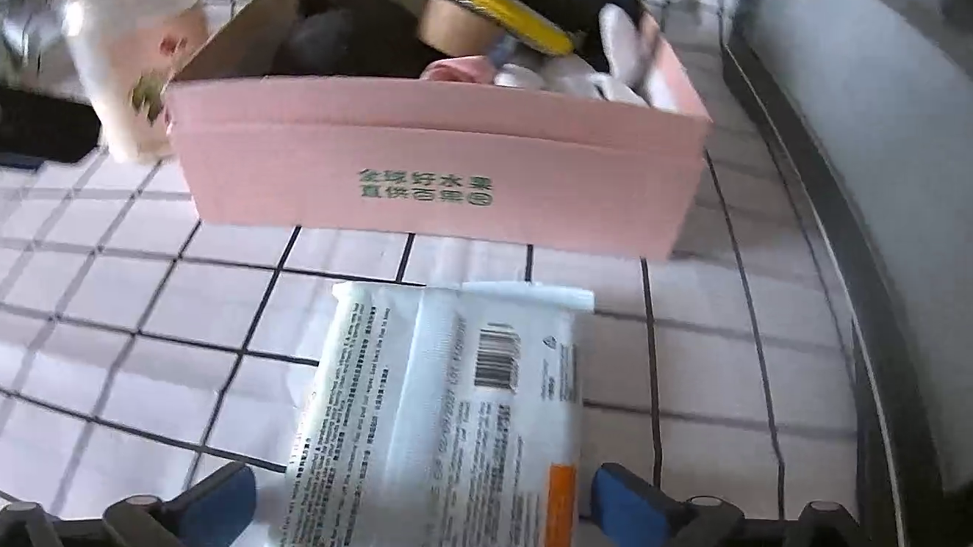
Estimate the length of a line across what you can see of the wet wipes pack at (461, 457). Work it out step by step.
True size ≈ 8.6 cm
Opposite edges: (292, 443), (576, 468)
Apparent size = √((576 − 292)² + (468 − 443)²) = 285 px
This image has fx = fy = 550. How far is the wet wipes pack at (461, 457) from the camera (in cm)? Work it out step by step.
Depth = focal length × true size / apparent size = 550 × 8.6 / 285 = 16.6 cm
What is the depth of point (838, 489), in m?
0.146
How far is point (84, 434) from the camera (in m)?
0.178
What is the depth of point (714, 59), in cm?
33.1
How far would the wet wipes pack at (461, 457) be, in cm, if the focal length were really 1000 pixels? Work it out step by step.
Depth = focal length × true size / apparent size = 1000 × 8.6 / 285 = 30.2 cm
